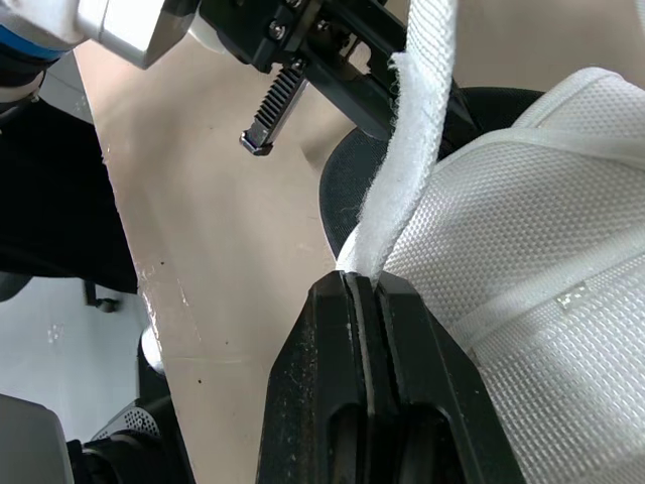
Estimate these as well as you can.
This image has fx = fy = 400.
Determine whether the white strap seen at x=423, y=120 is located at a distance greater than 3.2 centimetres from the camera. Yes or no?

yes

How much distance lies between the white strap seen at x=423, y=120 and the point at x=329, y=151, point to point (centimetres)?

11.5 centimetres

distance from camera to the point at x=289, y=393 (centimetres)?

6.0 centimetres

